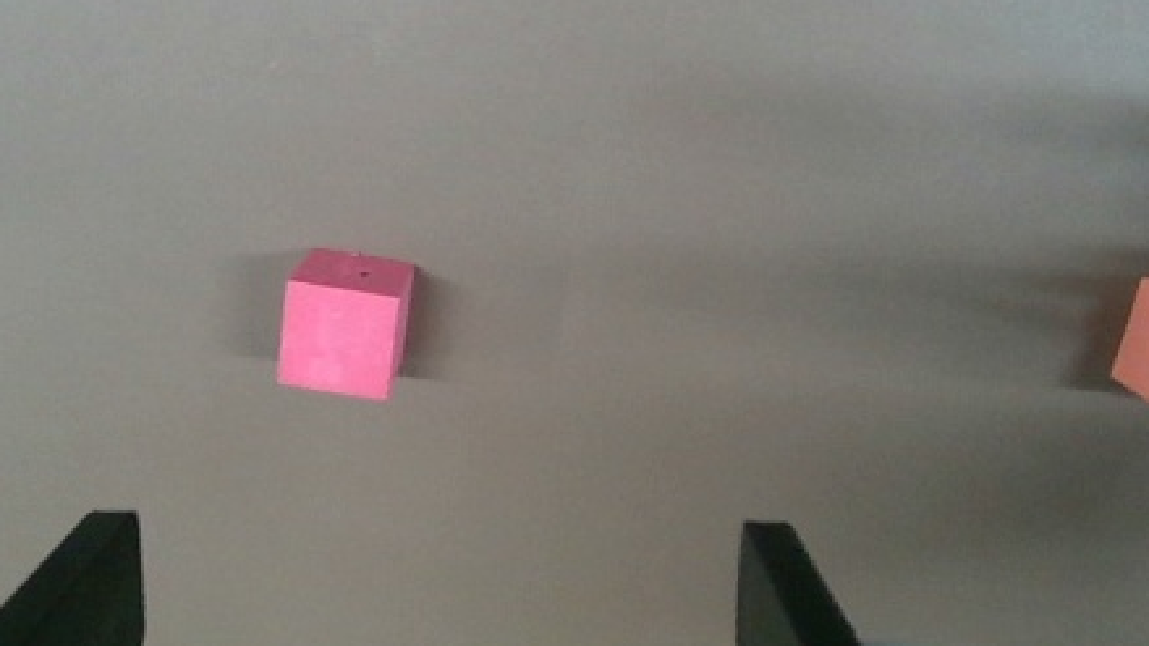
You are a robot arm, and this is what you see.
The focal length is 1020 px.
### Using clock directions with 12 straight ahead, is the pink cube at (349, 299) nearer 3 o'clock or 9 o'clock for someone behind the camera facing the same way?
9 o'clock

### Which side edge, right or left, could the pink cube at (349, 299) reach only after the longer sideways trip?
right

